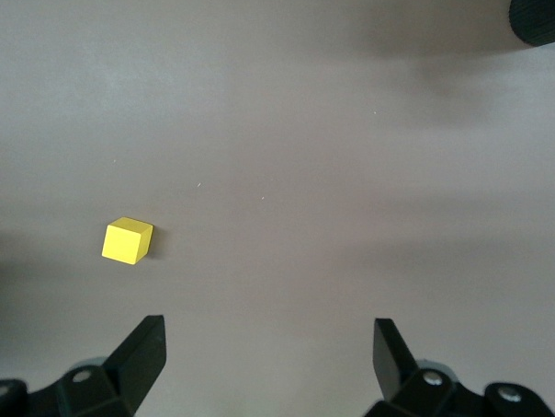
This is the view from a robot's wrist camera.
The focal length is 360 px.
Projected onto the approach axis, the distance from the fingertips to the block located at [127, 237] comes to 34.3cm.
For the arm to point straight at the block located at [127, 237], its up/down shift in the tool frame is 3.8cm down.
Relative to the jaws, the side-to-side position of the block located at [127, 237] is 22.8cm left.
